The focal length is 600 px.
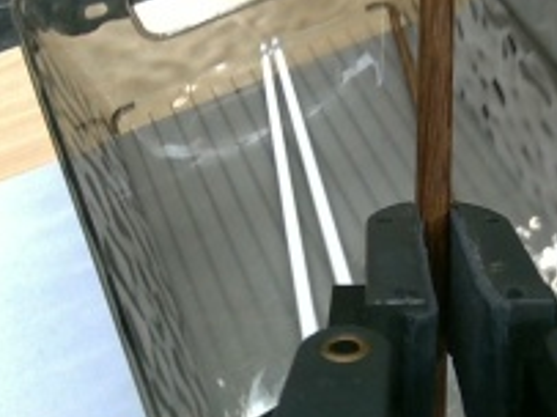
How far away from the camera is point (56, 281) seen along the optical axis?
26.1 cm

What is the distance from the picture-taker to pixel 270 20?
0.931 ft

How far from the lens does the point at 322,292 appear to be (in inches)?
9.27

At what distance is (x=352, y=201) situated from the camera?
252 mm

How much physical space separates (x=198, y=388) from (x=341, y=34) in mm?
176

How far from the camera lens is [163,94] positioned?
294 millimetres

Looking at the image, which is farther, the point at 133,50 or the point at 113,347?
the point at 133,50

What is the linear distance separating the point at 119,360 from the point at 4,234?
0.264 ft

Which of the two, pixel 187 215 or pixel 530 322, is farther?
pixel 187 215

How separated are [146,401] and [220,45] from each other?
18.1 centimetres

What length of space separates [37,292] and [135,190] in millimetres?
56

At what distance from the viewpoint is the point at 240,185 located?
0.868 ft

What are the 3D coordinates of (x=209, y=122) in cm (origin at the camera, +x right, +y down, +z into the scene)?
(-3.0, -4.0, 28.2)

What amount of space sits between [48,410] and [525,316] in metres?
0.213

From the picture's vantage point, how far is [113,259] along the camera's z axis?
0.609 ft

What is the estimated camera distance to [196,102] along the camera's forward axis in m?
0.289

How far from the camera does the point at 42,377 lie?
244 mm

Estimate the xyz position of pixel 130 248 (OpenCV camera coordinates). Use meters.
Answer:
(-0.049, 0.014, 0.214)

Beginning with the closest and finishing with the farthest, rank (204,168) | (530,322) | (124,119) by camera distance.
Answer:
(530,322) → (204,168) → (124,119)

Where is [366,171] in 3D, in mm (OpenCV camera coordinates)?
(39, -16, 257)

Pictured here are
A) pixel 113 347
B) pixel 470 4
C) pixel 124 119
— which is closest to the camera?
pixel 470 4

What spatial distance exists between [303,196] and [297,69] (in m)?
0.068

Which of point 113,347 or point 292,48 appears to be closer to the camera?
point 113,347
